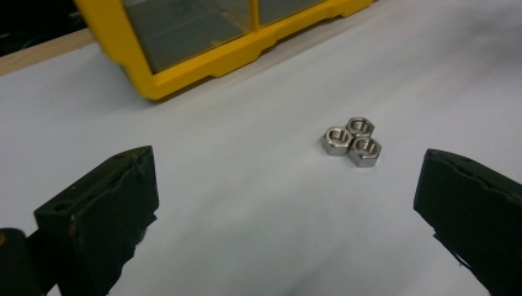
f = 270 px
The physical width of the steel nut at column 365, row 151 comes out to 2cm.
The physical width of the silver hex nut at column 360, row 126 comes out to 2cm.
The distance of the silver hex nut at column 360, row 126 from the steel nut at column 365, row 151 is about 3cm.
